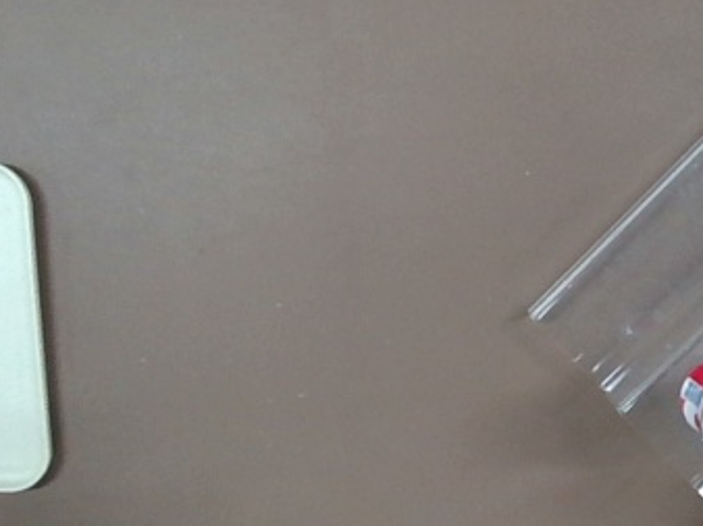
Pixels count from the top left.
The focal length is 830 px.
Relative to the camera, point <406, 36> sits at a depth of 60 cm.
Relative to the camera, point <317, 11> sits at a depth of 61 cm.
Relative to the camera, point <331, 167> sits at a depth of 62 cm.
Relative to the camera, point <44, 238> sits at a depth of 67 cm.
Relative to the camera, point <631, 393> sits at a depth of 59 cm.
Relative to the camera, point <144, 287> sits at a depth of 66 cm.
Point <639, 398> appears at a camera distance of 59 cm.
